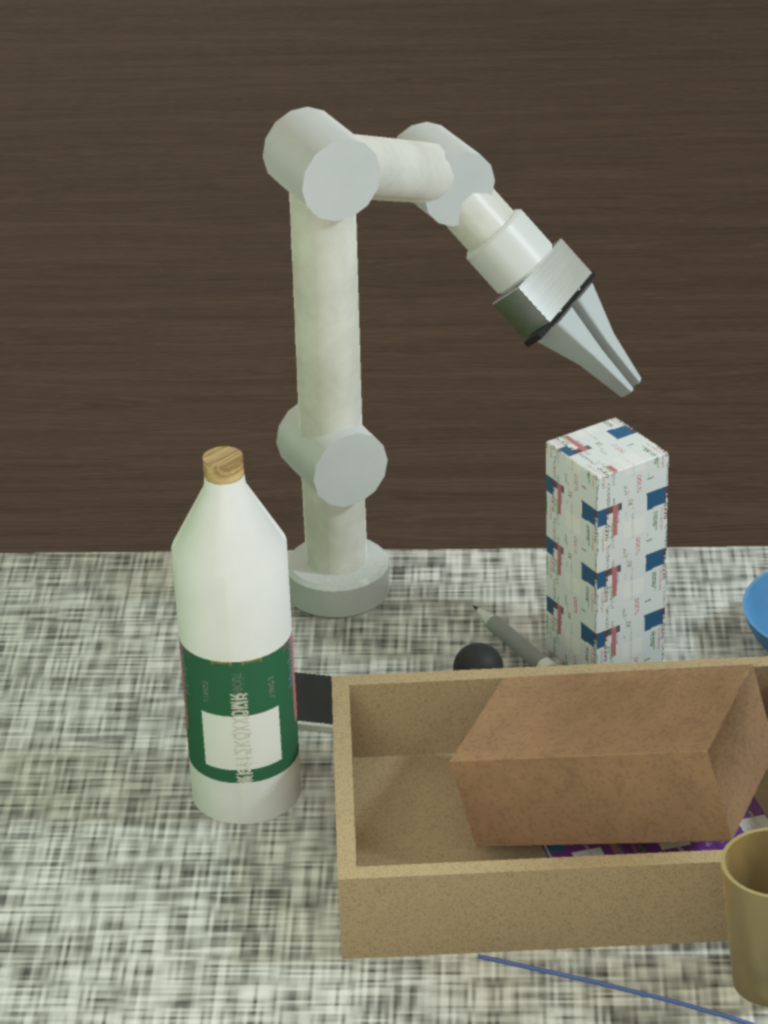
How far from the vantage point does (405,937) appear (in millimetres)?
2049

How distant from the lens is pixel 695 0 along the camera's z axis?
5.496 metres

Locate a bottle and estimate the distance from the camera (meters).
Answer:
(236, 649), 2.115 meters

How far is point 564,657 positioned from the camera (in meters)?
2.376

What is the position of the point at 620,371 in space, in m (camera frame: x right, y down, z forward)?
(0.216, -0.128, 2.534)

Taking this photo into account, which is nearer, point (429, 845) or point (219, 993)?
point (219, 993)

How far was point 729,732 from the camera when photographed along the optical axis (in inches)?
81.47

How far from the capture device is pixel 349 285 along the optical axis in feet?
7.574

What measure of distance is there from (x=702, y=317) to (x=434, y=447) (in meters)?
0.571

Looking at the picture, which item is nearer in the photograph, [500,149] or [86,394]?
[86,394]

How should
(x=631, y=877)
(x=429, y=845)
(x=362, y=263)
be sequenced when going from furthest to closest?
(x=362, y=263) > (x=429, y=845) > (x=631, y=877)

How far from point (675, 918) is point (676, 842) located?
0.104 metres

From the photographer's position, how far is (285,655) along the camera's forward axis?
2146 millimetres

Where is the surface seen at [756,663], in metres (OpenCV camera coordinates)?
(0.300, 0.122, 2.237)

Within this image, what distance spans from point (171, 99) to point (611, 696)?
10.487ft

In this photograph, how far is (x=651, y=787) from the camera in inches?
81.17

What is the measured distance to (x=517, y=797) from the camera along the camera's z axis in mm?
2114

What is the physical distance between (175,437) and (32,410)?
0.239 m
